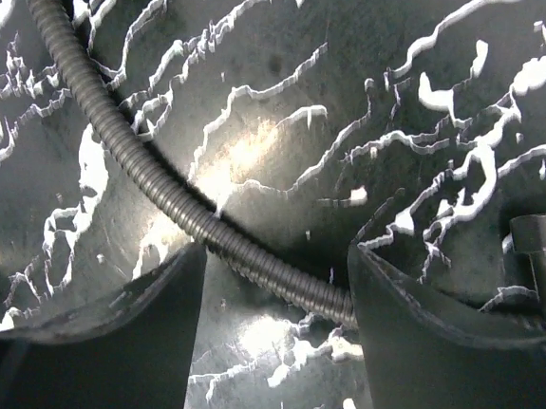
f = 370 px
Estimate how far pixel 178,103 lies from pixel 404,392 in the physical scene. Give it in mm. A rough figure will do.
137 millimetres

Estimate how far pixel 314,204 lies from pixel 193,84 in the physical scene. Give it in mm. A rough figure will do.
73 millimetres

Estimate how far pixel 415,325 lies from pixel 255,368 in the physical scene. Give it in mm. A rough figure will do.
109 millimetres

